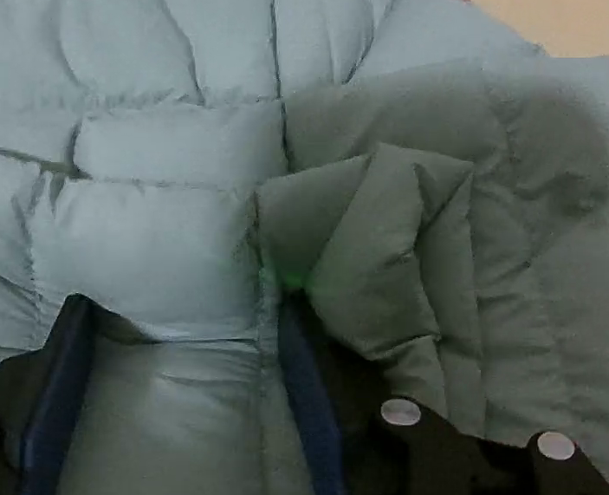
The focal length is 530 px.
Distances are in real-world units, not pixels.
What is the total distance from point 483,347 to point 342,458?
2.14 inches

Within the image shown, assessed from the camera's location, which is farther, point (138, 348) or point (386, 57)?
point (386, 57)

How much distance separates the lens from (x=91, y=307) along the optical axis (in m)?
0.104

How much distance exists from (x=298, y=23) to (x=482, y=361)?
0.308ft

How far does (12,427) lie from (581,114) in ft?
0.444

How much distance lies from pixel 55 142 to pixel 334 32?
0.250 ft

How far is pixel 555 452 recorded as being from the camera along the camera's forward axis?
0.239 feet

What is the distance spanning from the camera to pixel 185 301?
108 mm

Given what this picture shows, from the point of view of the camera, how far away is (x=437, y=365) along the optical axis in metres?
0.103

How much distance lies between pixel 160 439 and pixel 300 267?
1.76 inches

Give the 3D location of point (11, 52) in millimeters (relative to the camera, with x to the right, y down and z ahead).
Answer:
(-74, -50, 117)

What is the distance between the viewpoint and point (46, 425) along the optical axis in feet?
0.237

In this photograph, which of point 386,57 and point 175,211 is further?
point 386,57

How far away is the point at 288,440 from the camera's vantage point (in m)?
0.101

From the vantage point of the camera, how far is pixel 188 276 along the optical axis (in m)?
0.106

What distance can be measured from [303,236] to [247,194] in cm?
1.5

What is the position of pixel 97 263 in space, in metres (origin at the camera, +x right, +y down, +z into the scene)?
(-0.042, 0.004, 0.105)

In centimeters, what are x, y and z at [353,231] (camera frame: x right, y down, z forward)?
(1.0, -0.3, 10.5)

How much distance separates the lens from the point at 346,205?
0.111 m

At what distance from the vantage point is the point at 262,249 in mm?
110
